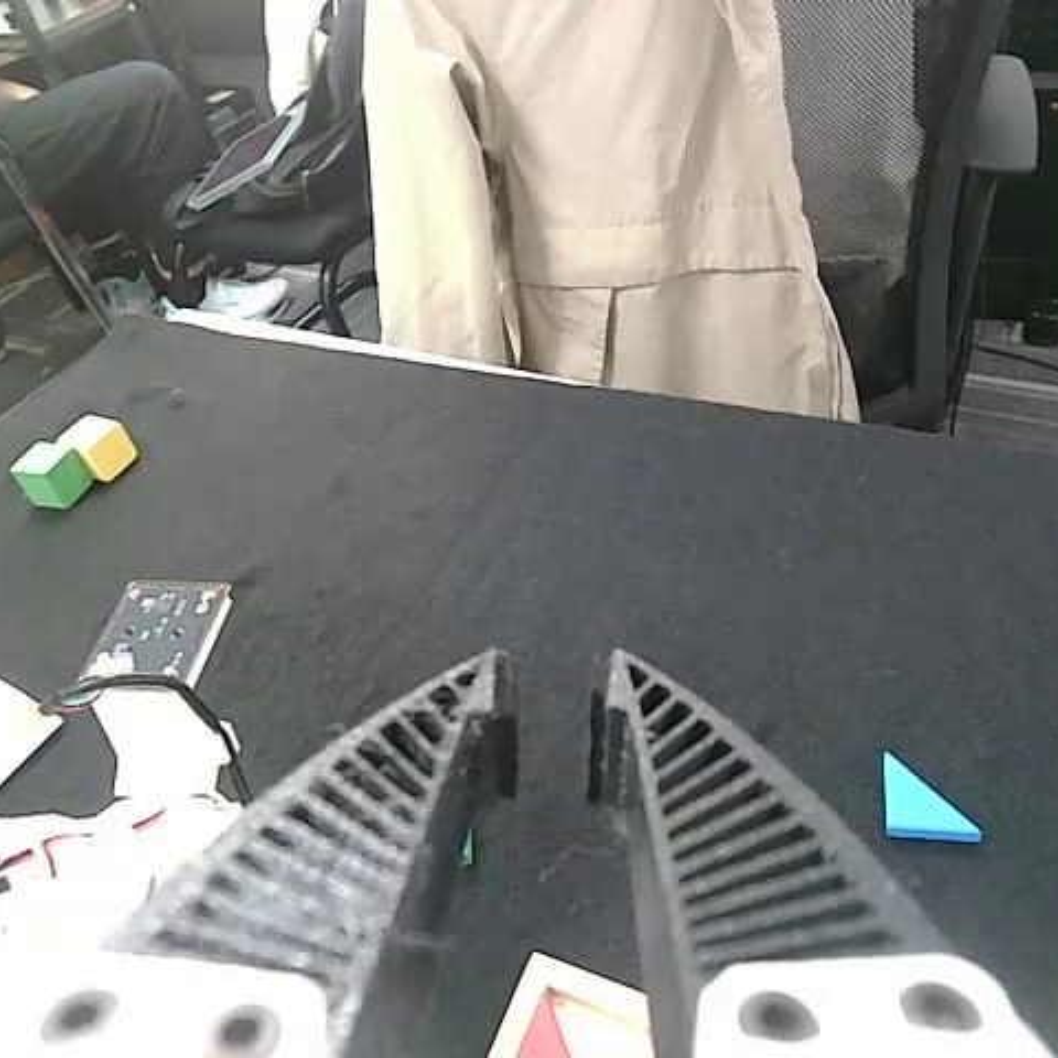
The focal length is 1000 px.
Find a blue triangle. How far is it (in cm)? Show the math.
Pixel: (922, 805)
Edges: (897, 839), (937, 792)
Apparent span = √((937 − 897)² + (839 − 792)²) = 62 px
True span ≈ 2.5 cm
Distance = focal length × true span ÷ apparent span = 1000 × 2.5 ÷ 62 = 40.3 cm
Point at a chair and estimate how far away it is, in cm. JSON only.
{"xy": [889, 179], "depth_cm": 72.8}
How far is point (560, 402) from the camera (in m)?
0.616
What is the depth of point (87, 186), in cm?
154.1
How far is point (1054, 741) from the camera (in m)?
0.401
